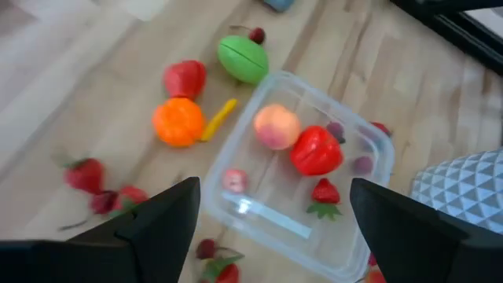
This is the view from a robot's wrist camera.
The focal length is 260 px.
> Lining up with the red strawberry @ [325, 195] — what's the left/right and up/down move for the gripper, in inches?
Right by 2.8 inches, down by 3.9 inches.
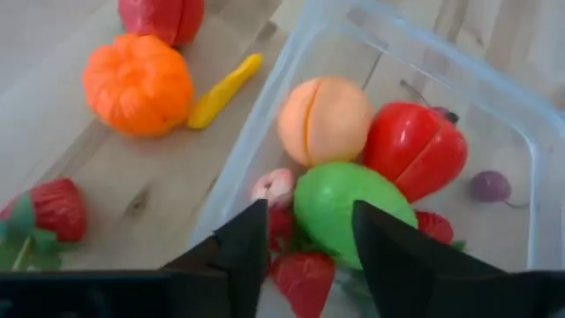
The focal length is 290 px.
> Lining up with the strawberry @ [303, 272] — what's the left/right and up/down move for the gripper, in inches?
Left by 0.1 inches, down by 1.5 inches.
